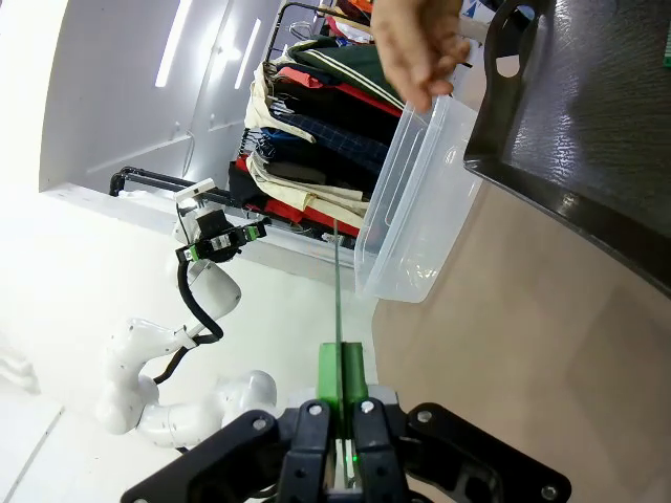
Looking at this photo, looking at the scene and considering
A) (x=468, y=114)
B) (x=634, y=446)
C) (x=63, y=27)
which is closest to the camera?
(x=634, y=446)

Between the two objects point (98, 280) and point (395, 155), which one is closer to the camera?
point (395, 155)

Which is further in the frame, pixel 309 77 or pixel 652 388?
pixel 309 77

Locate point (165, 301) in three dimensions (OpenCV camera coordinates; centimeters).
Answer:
(-92.7, 22.1, 189.6)

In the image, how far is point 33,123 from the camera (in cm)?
148.7

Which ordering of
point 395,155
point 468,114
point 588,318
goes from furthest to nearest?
1. point 395,155
2. point 468,114
3. point 588,318

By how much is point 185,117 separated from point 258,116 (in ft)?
7.859

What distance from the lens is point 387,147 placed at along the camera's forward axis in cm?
162.8

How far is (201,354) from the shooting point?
201.1 cm

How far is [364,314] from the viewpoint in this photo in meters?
1.905

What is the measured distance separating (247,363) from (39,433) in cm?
205.0

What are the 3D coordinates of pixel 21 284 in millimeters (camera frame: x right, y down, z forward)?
(-2133, 163, 1918)

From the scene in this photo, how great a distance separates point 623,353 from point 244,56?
5551 mm

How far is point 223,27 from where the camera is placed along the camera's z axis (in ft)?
11.551

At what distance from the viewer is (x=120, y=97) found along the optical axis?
2.203 m

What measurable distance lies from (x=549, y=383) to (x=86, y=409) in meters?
3.222

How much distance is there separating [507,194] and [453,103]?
127 millimetres

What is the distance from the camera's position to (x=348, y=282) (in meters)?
1.927

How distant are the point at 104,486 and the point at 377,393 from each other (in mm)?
3042

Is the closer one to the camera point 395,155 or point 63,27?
point 395,155

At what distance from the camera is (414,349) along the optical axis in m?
0.556

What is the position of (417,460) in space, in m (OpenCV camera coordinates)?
(0.023, 0.058, 0.097)

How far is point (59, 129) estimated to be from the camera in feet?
5.426
